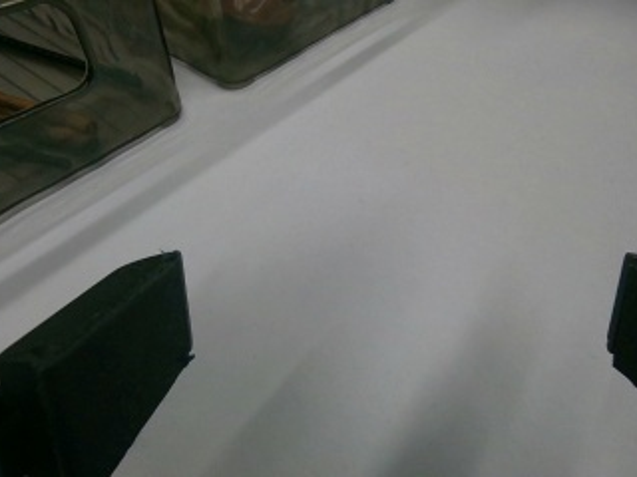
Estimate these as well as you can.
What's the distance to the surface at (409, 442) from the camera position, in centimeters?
11.8 cm

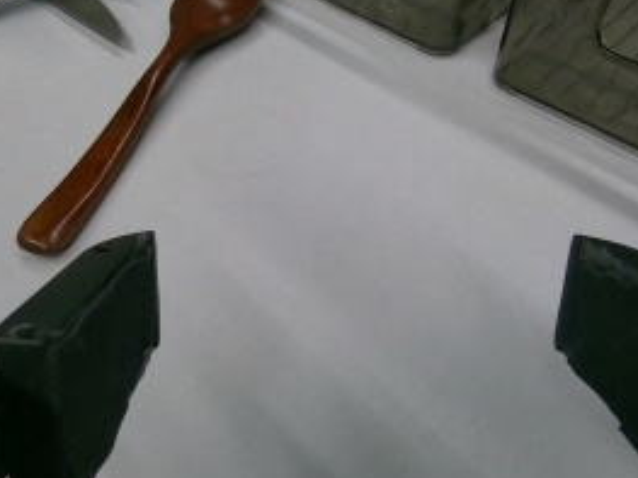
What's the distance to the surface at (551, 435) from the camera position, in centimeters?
12.7 cm

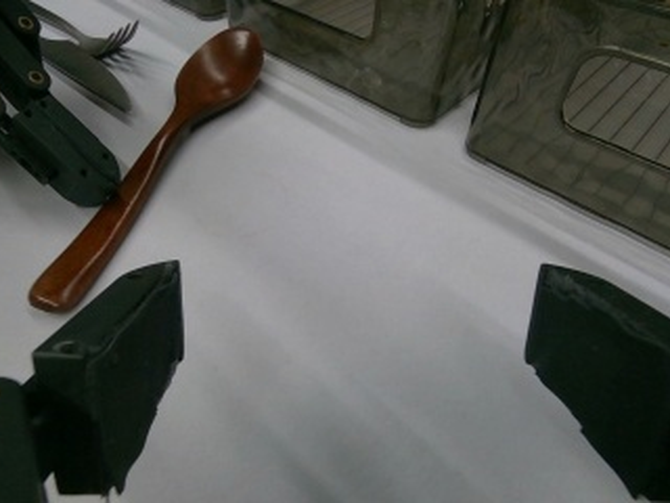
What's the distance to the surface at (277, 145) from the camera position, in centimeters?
20.9 cm

